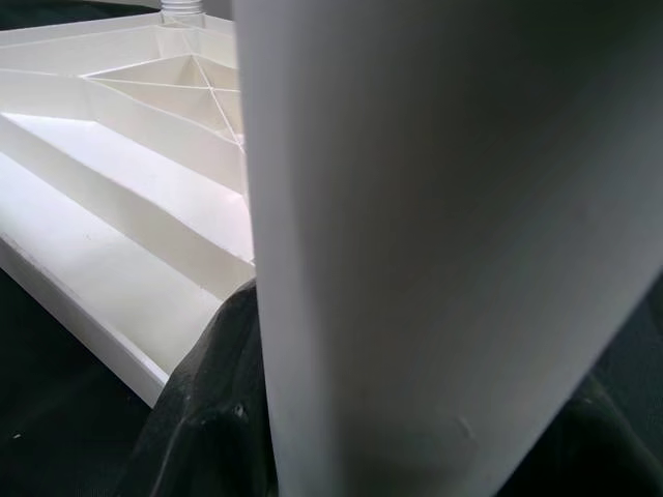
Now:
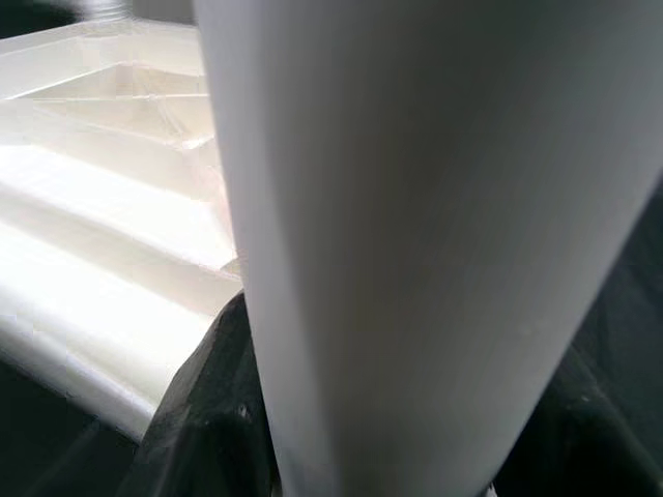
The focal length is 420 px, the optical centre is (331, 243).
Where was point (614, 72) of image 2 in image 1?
out of view
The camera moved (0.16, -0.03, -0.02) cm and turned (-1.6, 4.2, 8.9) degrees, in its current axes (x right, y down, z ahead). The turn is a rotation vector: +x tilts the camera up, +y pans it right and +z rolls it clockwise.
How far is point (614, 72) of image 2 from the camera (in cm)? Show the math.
Match in image 1: out of view, so can't triangulate
Depth ≈ 4.0 cm
